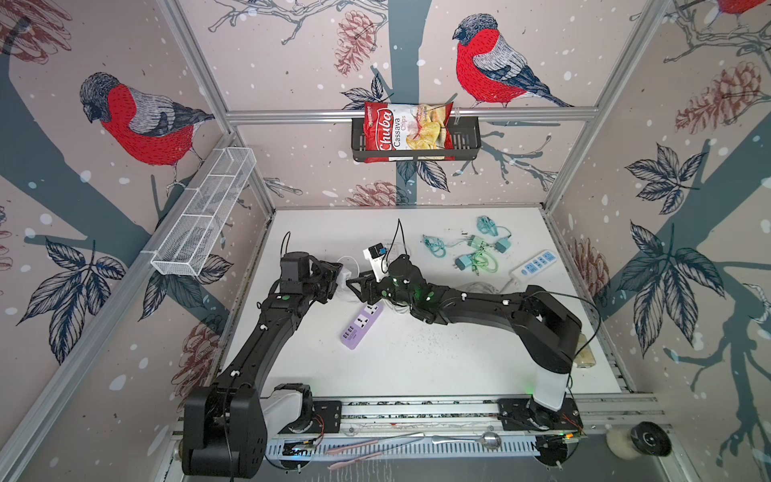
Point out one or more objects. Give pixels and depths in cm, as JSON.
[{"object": "teal coiled cable", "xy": [435, 245], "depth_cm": 110.8}, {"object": "white wire mesh basket", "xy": [190, 242], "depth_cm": 73.0}]
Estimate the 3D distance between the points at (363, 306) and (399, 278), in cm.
33.9
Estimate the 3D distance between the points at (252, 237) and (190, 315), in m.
0.430
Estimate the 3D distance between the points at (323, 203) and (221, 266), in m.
0.477
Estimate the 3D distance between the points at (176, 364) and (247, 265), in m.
0.427
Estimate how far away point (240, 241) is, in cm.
115.4
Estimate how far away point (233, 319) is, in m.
0.978
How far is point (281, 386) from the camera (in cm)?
66.6
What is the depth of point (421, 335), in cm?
89.0
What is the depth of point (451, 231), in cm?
116.7
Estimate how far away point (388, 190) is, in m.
1.239
